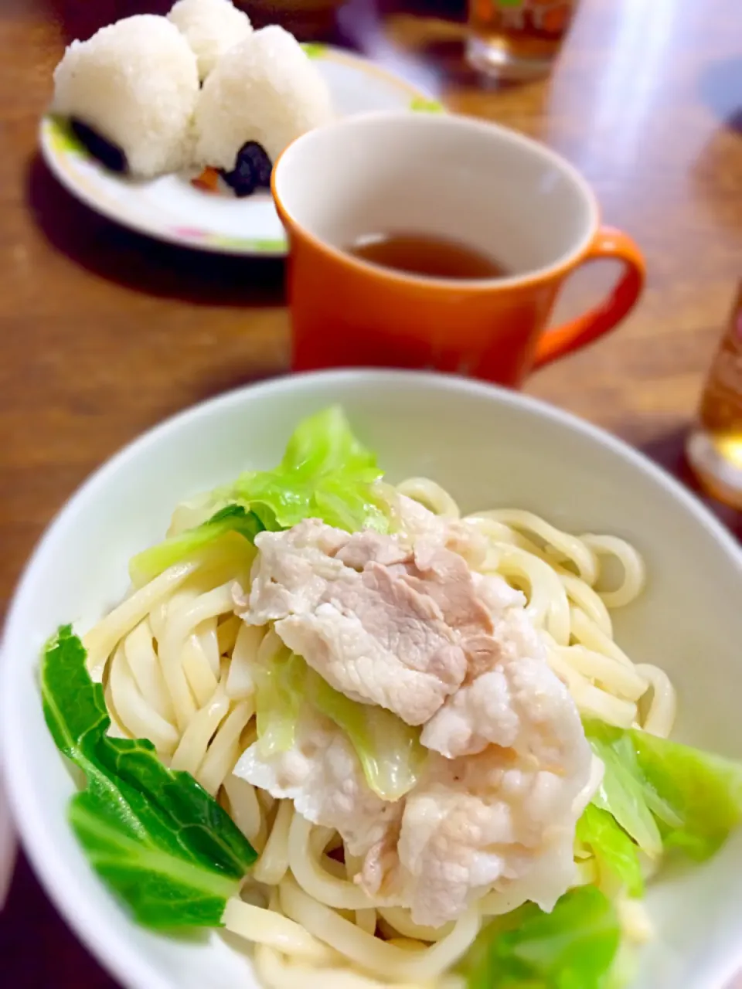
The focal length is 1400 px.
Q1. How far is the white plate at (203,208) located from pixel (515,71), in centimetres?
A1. 28.3 centimetres.

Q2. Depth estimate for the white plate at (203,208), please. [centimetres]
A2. 54.3 centimetres.

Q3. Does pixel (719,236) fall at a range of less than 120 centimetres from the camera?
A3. Yes.

